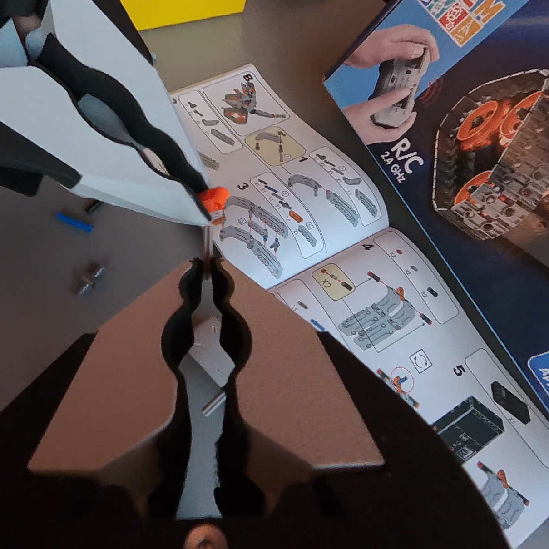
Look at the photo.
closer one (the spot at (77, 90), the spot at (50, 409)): The spot at (50, 409)
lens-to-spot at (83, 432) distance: 6 centimetres
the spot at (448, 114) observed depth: 24 centimetres
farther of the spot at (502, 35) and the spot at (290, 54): The spot at (290, 54)
